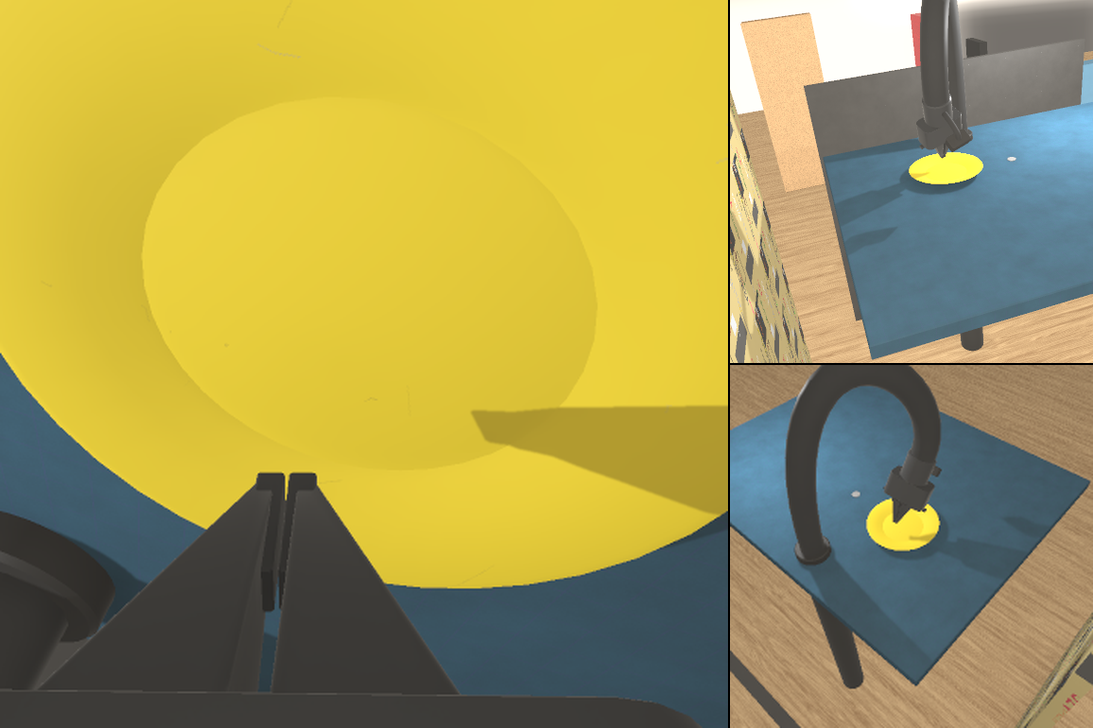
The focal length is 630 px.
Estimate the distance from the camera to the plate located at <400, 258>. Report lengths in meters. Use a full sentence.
The image puts the plate located at <400, 258> at a depth of 0.139m.
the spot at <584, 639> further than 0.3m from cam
no
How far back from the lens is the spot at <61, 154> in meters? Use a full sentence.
In this image, the depth of the spot at <61, 154> is roughly 0.127m.
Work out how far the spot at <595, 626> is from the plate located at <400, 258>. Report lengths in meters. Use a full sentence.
From the spot at <595, 626> to the plate located at <400, 258> it is 0.169m.
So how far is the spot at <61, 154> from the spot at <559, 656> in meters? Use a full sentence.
The distance separating the spot at <61, 154> and the spot at <559, 656> is roughly 0.248m.
